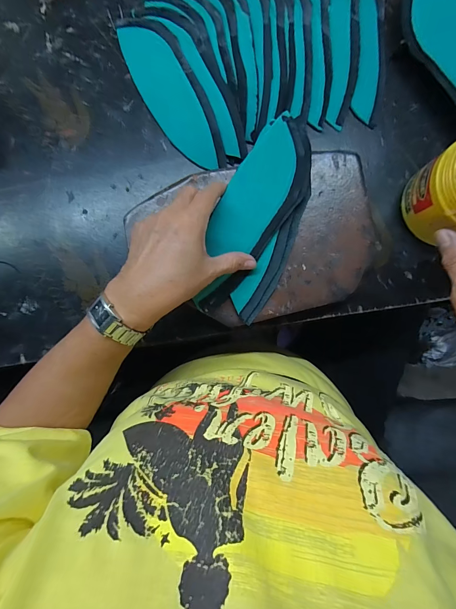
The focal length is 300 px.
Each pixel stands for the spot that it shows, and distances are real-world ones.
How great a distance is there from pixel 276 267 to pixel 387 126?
221 millimetres

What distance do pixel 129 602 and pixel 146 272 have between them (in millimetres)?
200

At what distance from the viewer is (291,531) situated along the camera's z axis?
16.9 centimetres

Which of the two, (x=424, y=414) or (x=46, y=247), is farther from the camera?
(x=424, y=414)

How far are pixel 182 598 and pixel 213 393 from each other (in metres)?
0.156

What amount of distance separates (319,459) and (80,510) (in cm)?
15.6

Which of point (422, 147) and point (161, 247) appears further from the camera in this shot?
point (422, 147)

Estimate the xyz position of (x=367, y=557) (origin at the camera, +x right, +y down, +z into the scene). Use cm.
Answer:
(7.5, 13.6, 16.0)

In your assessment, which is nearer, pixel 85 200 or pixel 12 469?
pixel 12 469

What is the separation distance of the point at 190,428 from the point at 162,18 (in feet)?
1.473

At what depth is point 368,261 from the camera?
13.09 inches

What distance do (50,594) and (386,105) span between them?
0.508 m

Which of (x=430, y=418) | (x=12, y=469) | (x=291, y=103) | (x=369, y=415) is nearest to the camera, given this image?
(x=12, y=469)

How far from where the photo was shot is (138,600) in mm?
136

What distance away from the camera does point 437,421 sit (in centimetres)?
54.4

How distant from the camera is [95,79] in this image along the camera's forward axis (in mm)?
359

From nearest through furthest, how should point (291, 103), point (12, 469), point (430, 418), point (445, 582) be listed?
point (445, 582) → point (12, 469) → point (291, 103) → point (430, 418)

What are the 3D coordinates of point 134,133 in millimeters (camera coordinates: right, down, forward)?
(-113, -205, 358)

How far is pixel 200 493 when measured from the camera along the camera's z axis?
0.178 metres

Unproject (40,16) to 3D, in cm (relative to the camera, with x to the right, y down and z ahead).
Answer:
(-22.7, -34.9, 36.1)

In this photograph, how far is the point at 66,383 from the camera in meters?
0.268

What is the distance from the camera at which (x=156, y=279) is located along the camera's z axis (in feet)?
0.814

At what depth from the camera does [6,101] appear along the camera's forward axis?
1.174 ft
